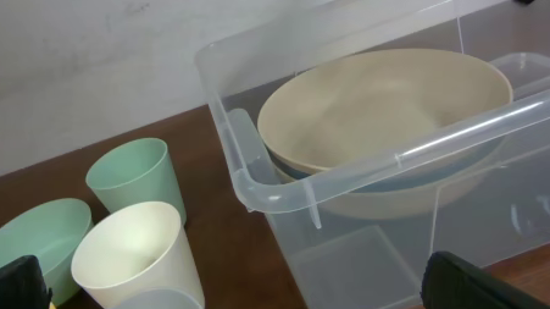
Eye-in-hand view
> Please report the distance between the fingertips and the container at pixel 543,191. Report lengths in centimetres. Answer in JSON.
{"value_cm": 22.7}
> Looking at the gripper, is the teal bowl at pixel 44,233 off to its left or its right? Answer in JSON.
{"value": "left"}
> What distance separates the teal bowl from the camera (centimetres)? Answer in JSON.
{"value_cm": 41.4}
